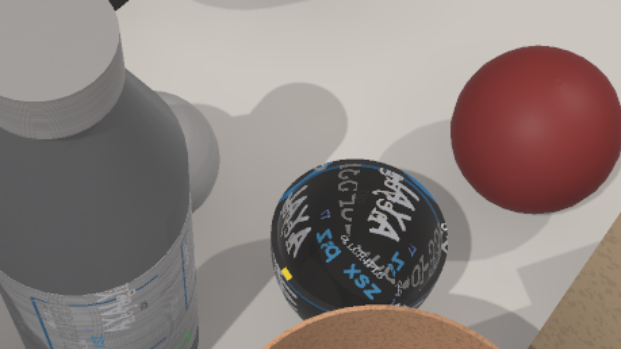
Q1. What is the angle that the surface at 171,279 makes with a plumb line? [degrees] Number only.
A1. 0

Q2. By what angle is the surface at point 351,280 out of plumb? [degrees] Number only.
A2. 90

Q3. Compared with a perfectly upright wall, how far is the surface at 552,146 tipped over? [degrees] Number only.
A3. 47

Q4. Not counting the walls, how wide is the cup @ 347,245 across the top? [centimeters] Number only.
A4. 5

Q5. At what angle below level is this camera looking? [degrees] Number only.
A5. 60

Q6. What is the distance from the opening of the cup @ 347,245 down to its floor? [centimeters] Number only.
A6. 4

